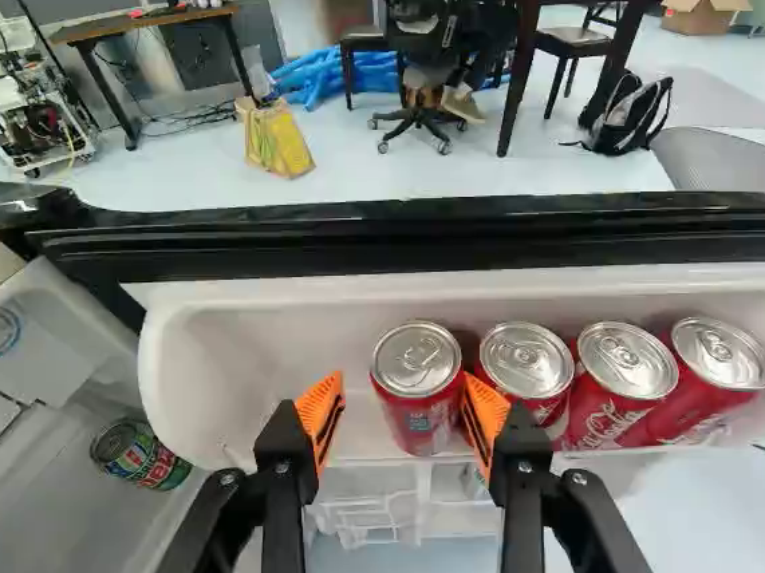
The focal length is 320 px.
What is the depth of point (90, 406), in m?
0.360
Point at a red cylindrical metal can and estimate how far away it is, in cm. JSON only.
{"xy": [724, 363], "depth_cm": 18.3}
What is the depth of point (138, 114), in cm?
246.6
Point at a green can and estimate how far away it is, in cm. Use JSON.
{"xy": [127, 451], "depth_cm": 36.2}
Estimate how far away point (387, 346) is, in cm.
19.0
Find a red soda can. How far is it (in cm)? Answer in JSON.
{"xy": [417, 378], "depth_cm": 17.9}
